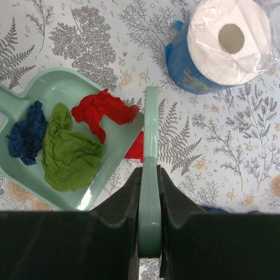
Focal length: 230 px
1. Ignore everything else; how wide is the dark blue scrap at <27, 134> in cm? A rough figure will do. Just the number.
3
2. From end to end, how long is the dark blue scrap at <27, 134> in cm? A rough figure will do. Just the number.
7
